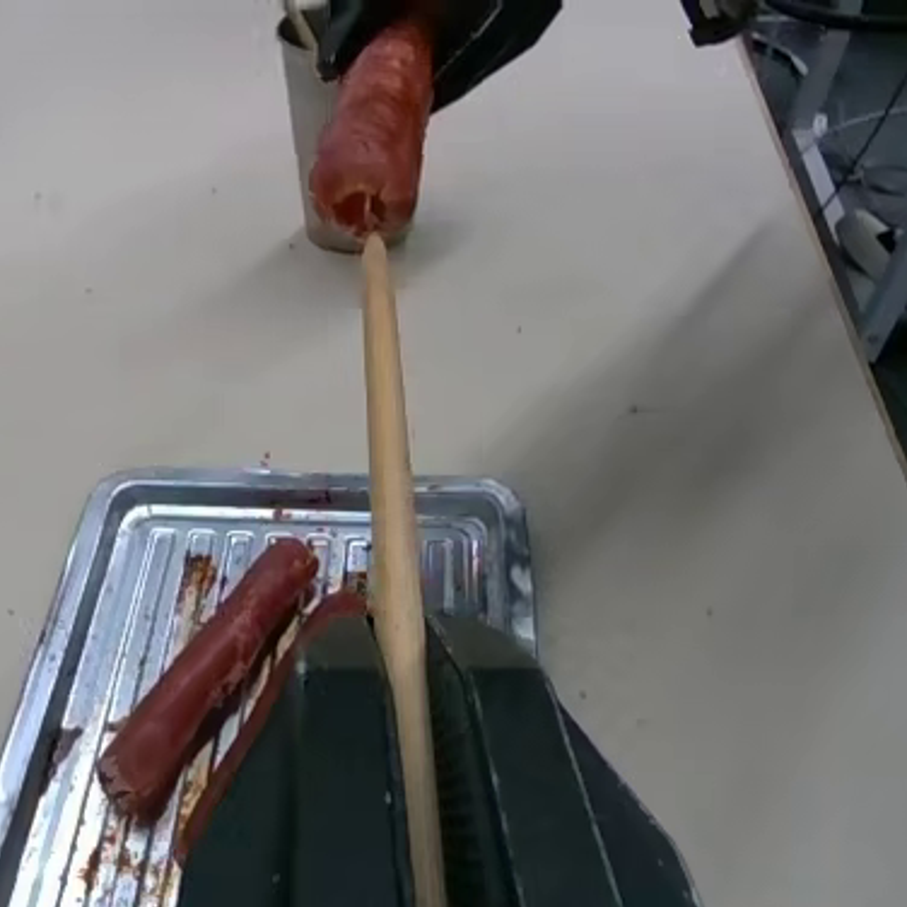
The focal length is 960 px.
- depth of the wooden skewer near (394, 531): 93 millimeters
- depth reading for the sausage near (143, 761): 230 millimeters
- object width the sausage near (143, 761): 18 millimeters
